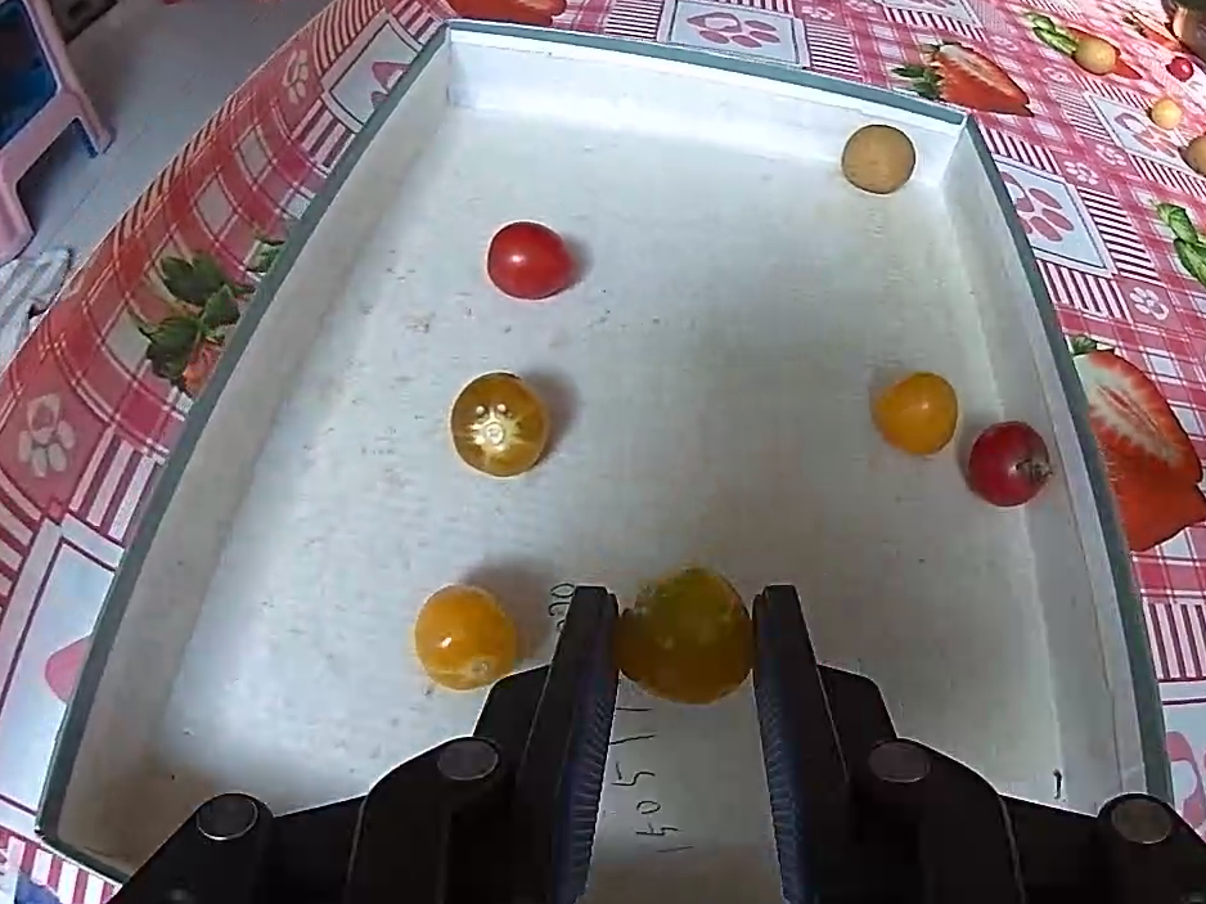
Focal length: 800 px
Question: Would pushing the tan round fruit at (878, 158) to the right, as seen from the camera, move it toward the yellow-green tomato at (685, 637)?
Answer: No.

Question: As a shutter curtain closes across the frame starting from the right, which is hidden last, the yellow-green tomato at (685, 637) or the orange tomato at (917, 412)?
Answer: The yellow-green tomato.

Question: If the orange-yellow tomato at (463, 637) and the tan round fruit at (878, 158) swapped places, which way would the tan round fruit at (878, 158) have to move across the image, right or left?
Answer: Left.

Question: Scanning this photo from top to bottom, which of the orange-yellow tomato at (463, 637) or the tan round fruit at (878, 158) do you reach last?
Answer: The orange-yellow tomato.

Question: First claim: the red tomato at (531, 261) is closer to the camera than the yellow-green tomato at (685, 637). Second claim: the yellow-green tomato at (685, 637) is closer to the camera than the red tomato at (531, 261). Which should be accepted, the first claim or the second claim?
Answer: The second claim.

Question: For an observer way out past the yellow tomato at (499, 424) and the yellow-green tomato at (685, 637), facing the camera, which would be the foreground object, the yellow-green tomato at (685, 637) or the yellow tomato at (499, 424)?
Answer: The yellow tomato.

